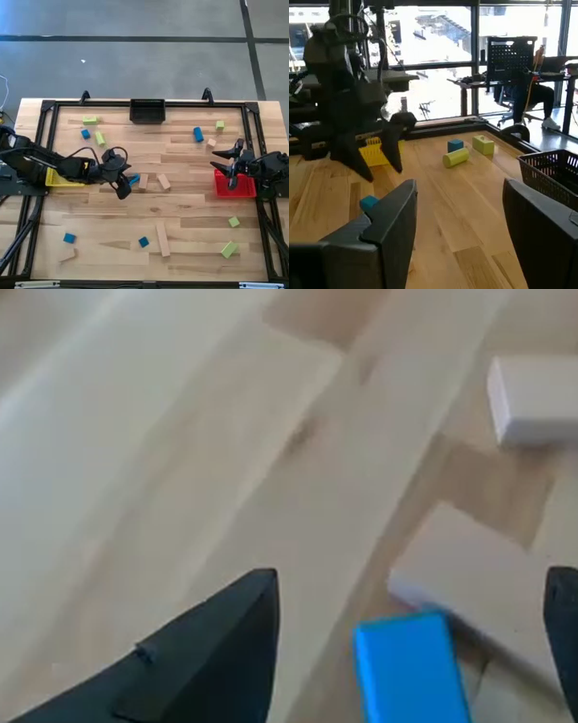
Q1. please estimate depth for the blue bar @ (x=418, y=722)
Roughly is fine.
A1. 0.15 m

Q2. Estimate how far from the lens the spot at pixel (x=164, y=680) is. Roughly is fine.
A2. 0.07 m

Q3. Based on this photo, what's the distance between the blue bar @ (x=418, y=722) and the spot at pixel (x=384, y=656)? Roughly is fine.
A3. 0.02 m

Q4. Which one's nearer, the spot at pixel (x=201, y=305) or the spot at pixel (x=215, y=654)?
A4. the spot at pixel (x=215, y=654)

Q5. Tell which is farther away: the spot at pixel (x=384, y=656) or the spot at pixel (x=201, y=440).
A5. the spot at pixel (x=201, y=440)

Q6. Estimate, in the real 3D scene, the distance from the spot at pixel (x=201, y=440) to the spot at pixel (x=201, y=305). Roughly is fine.
A6. 0.07 m

